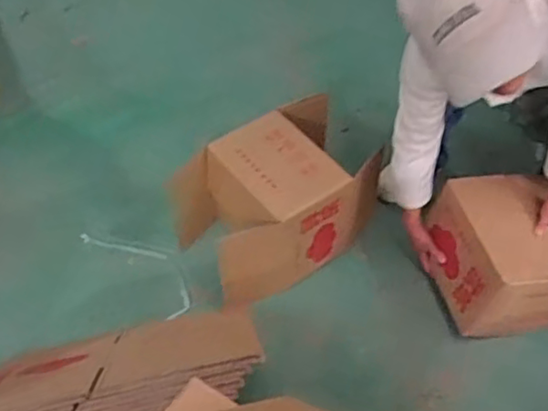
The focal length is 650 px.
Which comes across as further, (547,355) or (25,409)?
(547,355)

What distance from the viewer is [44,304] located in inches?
69.35

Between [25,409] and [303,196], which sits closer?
[25,409]

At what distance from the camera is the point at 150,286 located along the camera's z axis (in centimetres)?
178.6

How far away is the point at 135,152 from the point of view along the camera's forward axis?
2306 millimetres

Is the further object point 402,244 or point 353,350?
point 402,244

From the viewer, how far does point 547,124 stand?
82.79 inches

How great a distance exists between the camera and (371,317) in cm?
166.2

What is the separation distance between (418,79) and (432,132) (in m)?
0.18

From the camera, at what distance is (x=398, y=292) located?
1.70m

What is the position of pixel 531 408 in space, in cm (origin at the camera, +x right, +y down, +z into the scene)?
(61.3, 48.4, 152.4)

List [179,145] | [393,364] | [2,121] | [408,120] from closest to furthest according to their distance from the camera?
[408,120] < [393,364] < [2,121] < [179,145]

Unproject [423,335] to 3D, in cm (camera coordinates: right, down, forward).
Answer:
(38.2, 33.3, 163.8)

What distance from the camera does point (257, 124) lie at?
1.64 m

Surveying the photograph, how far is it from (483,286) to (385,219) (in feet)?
1.45

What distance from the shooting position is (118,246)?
1817mm

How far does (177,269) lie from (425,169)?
740 millimetres

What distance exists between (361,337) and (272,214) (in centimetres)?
39.2

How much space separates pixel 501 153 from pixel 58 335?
4.758 ft

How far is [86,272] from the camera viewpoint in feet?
5.89

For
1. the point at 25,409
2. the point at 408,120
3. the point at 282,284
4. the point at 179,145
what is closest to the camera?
the point at 25,409

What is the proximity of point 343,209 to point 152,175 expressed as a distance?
0.97 meters

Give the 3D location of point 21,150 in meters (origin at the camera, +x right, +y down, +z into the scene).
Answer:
(-0.817, -0.177, 2.110)
